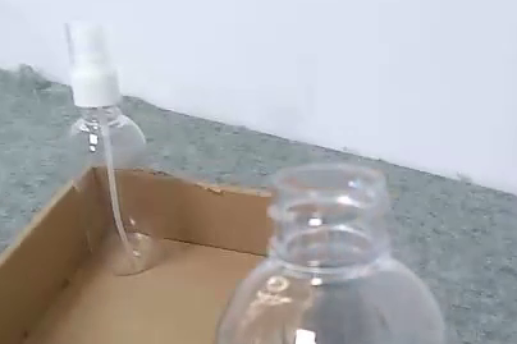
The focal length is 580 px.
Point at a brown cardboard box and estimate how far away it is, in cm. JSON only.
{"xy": [68, 340], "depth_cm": 32.2}
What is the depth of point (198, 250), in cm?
38.6
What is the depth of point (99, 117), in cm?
30.6
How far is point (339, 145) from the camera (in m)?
0.50
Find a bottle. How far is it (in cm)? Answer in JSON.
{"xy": [114, 142], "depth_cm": 32.1}
